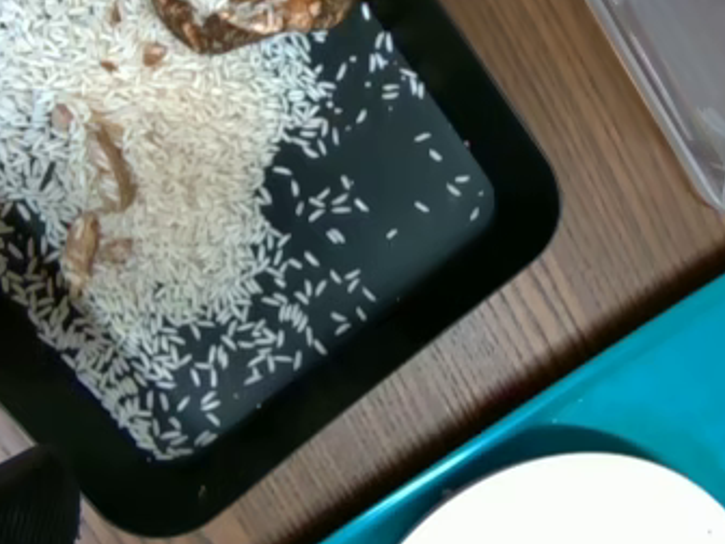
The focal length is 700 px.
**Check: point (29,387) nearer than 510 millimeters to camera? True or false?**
true

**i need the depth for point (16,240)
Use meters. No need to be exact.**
Roughly 0.25 meters from the viewpoint.

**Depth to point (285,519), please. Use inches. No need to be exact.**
It's roughly 11 inches from the lens.

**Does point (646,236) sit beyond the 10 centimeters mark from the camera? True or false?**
true

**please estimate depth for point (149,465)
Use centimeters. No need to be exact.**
26 centimeters or so.

